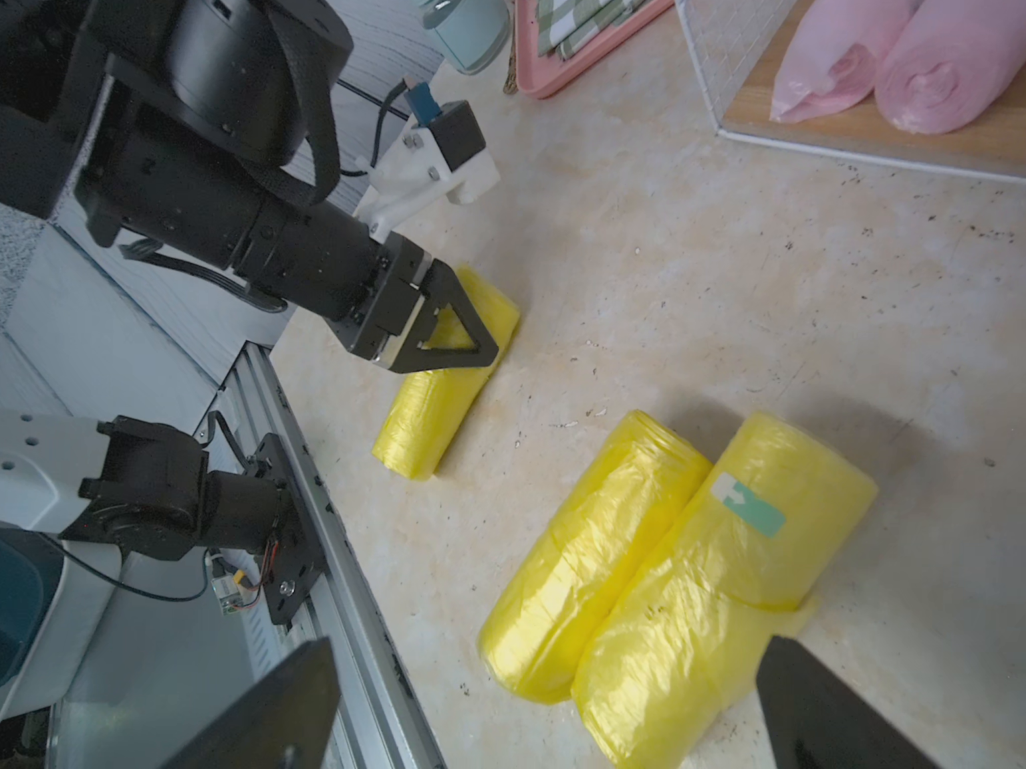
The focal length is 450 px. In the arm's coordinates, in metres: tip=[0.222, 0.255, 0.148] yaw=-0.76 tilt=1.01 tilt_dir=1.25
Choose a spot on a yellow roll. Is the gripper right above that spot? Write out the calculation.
Yellow roll: at (637, 484)
Spot straight below the gripper: (693, 633)
Gap right in the picture ~ -0.018 m
Gap up in the picture ~ 0.054 m
Picture right, in the arm's axes = (cos(yaw), sin(yaw)) = (cos(-0.76), sin(-0.76)) = (0.725, -0.689)
Picture up, in the arm's axes = (-sin(yaw), cos(yaw)) = (0.689, 0.725)
Move = gap right * picture right + gap up * picture up = -0.018 * (0.725, -0.689) + 0.054 * (0.689, 0.725) = (0.024, 0.052) m
Target = tip + move = (0.222, 0.255) + (0.024, 0.052) = (0.246, 0.307) m
Length of the move = sqrt(0.024**2 + 0.052**2) = 0.057 m
Lined up (within 0.02 m)? 0.057 >= 0.02, so no
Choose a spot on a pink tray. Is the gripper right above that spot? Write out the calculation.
Pink tray: at (544, 75)
Spot straight below the gripper: (693, 633)
Gap right in the picture ~ -0.094 m
Gap up in the picture ~ 0.411 m
Picture right, in the arm's axes = (cos(yaw), sin(yaw)) = (cos(-0.76), sin(-0.76)) = (0.725, -0.689)
Picture up, in the arm's axes = (-sin(yaw), cos(yaw)) = (0.689, 0.725)
Move = gap right * picture right + gap up * picture up = -0.094 * (0.725, -0.689) + 0.411 * (0.689, 0.725) = (0.215, 0.363) m
Target = tip + move = (0.222, 0.255) + (0.215, 0.363) = (0.437, 0.618) m
Length of the move = sqrt(0.215**2 + 0.363**2) = 0.422 m
Lined up (within 0.02 m)? 0.422 >= 0.02, so no
